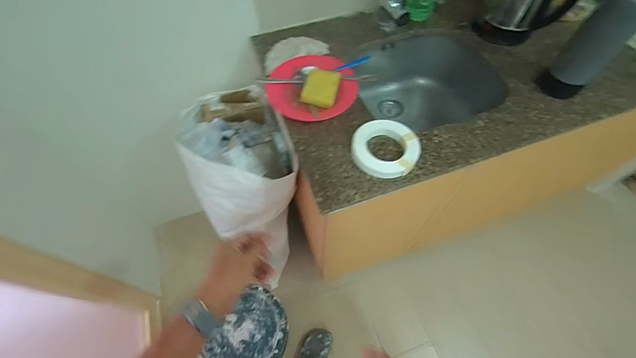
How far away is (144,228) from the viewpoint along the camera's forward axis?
123.1cm

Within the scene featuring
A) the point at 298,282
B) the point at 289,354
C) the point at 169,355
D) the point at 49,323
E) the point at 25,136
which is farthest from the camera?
the point at 298,282

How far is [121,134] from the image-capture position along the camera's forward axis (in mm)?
1059

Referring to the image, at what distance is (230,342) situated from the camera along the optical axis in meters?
0.987

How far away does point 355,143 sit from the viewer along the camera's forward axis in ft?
2.148

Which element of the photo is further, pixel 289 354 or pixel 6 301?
pixel 289 354

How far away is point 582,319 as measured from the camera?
4.411 feet

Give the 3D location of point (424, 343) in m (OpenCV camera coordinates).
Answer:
(0.444, 0.684, 1.289)

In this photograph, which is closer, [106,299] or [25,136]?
[25,136]

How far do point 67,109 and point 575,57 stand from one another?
4.277 ft

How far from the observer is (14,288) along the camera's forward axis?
0.806m

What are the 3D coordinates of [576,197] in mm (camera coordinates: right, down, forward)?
(1369, 94, 1642)

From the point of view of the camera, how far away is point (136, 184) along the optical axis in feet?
3.829

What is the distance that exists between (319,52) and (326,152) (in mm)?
299

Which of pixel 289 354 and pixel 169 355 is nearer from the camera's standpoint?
pixel 169 355

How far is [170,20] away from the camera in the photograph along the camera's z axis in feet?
3.237

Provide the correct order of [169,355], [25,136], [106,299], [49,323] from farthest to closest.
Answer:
1. [106,299]
2. [49,323]
3. [25,136]
4. [169,355]

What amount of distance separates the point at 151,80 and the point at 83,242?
0.602m

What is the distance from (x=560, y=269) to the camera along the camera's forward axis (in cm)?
155.7

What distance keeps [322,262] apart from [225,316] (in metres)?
0.476

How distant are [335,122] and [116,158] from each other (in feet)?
2.834

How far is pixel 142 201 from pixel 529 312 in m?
1.799

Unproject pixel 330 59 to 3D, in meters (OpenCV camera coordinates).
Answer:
(0.033, -0.311, 0.781)
